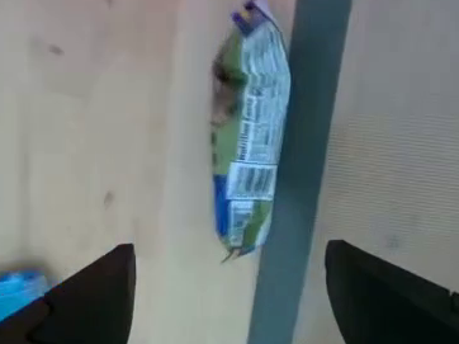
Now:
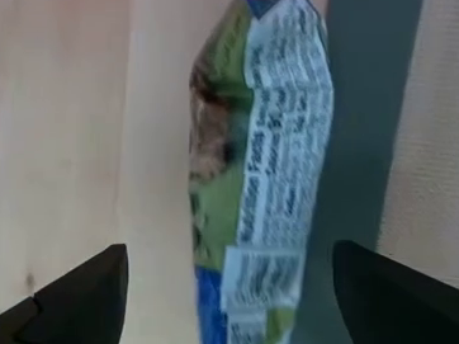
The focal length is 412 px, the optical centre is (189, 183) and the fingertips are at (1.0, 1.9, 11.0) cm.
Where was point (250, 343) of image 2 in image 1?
[244, 220]
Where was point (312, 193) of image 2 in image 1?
[280, 132]
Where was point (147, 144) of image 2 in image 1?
[185, 106]
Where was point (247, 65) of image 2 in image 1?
[243, 61]
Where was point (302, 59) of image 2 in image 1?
[273, 57]
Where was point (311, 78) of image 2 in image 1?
[278, 68]
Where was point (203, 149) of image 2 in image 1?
[218, 107]
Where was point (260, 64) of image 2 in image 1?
[250, 60]
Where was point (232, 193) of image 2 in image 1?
[233, 132]
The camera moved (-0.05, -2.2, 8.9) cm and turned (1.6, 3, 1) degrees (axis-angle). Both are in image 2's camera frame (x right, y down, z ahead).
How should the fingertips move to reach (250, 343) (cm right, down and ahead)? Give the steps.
Match in image 1: (244, 220)
Lens distortion: small
Corrected for the turn = (244, 220) rotated by (-1.6, -3, -1) degrees = (223, 231)
Shift in y = 231 − 343 = -112 px
Pixels from centre = 231 − 183 = 48 px
Depth = (focal length × move down − pixels from centre × move ahead) ÷ shift = (412 × (-2.2) − 48 × 8.9) ÷ (-112) = (-906.4 − 427.2) ÷ (-112) = -1333.6 ÷ (-112) = 11.9 cm
Right of the camera = (x − centre x) × depth ÷ focal length = (250 − 189) × 11.9 ÷ 412 = 1.8 cm
Down from the camera = (y − centre y) × depth ÷ focal length = (343 − 183) × 11.9 ÷ 412 = 4.6 cm
From the fingertips = (right, down, depth) − fingertips = (1.8, 4.6, 11.9) − (1.0, 1.9, 11.0) = (0.8, 2.7, 0.9) cm
Between the fingers? no
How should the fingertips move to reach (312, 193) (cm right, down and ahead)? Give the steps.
Match in image 1: (280, 132)
Lens distortion: small
Corrected for the turn = (280, 132) rotated by (-1.6, -3, -1) degrees = (257, 143)
Shift in x = 257 − 312 = -55 px
Pixels from centre = 257 − 189 = 68 px
Depth = (focal length × move right − pixels from centre × move ahead) ÷ shift = (412 × (-0.05) − 68 × 8.9) ÷ (-55) = (-20.6 − 605.2) ÷ (-55) = -625.8 ÷ (-55) = 11.4 cm
Right of the camera = (x − centre x) × depth ÷ focal length = (312 − 189) × 11.4 ÷ 412 = 3.4 cm
Down from the camera = (y − centre y) × depth ÷ focal length = (193 − 183) × 11.4 ÷ 412 = 0.3 cm
From the fingertips = (right, down, depth) − fingertips = (3.4, 0.3, 11.4) − (1.0, 1.9, 11.0) = (2.4, -1.6, 0.4) cm
Between the fingers? maybe
